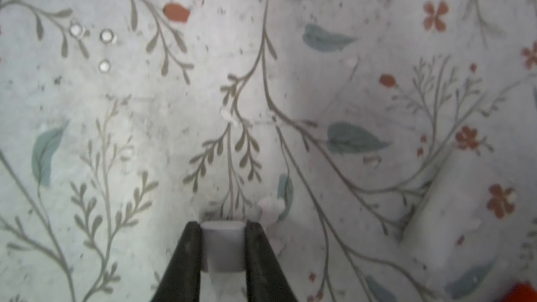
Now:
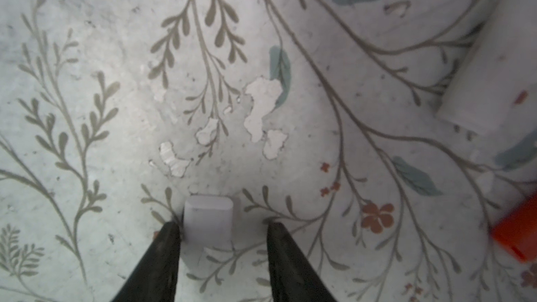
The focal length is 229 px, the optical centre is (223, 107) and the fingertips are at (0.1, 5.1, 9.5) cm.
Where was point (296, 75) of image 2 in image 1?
[297, 197]
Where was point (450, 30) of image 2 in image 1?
[408, 182]
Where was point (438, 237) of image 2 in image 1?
out of view
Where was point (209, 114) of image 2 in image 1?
[225, 218]
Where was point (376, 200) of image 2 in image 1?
out of view
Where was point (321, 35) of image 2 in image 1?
[318, 171]
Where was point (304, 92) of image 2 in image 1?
[301, 211]
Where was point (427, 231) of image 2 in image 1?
out of view
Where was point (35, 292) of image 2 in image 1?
out of view
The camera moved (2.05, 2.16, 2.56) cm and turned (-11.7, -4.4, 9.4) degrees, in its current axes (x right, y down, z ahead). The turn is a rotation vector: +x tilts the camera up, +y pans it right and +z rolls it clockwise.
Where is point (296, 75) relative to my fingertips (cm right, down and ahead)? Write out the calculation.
In image 1: (297, 197)
Lens distortion: small, but non-square pixels can throw off triangulation
Depth by eye ≈ 8.3 cm
Right of the camera = (x - centre x) × depth / focal length = (296 - 223) × 8.3 / 229 = 2.6 cm
Down from the camera = (y - centre y) × depth / focal length = (75 - 107) × 8.3 / 229 = -1.2 cm
From the fingertips = (right, down, depth) - fingertips = (2.6, -1.2, 8.3) - (0.1, 5.1, 9.5) = (2.5, -6.3, -1.2) cm
Is that point where the fingertips would close? no
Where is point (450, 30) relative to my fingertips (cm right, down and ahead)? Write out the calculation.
In image 1: (408, 182)
Lens distortion: small, but non-square pixels can throw off triangulation
Depth by eye ≈ 8.1 cm
Right of the camera ≈ 8.0 cm
Down from the camera ≈ -2.5 cm
From the fingertips = (right, down, depth) - fingertips = (8.0, -2.5, 8.1) - (0.1, 5.1, 9.5) = (7.9, -7.6, -1.4) cm
Is that point where the fingertips would close? no
